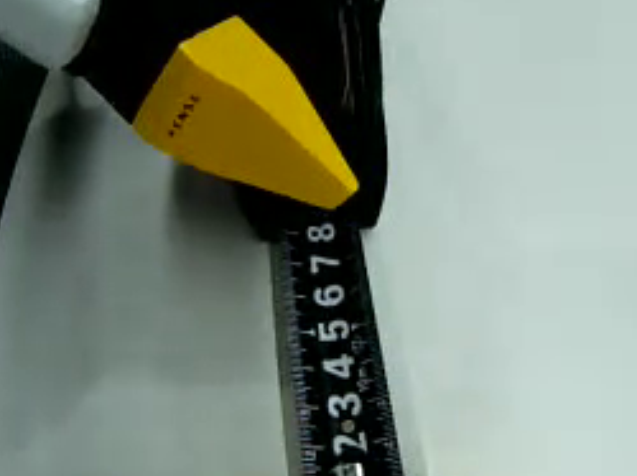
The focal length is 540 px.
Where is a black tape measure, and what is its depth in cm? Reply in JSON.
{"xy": [332, 357], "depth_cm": 13.4}
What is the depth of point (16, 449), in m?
0.128
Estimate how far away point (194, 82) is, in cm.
10.3
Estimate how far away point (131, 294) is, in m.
0.153
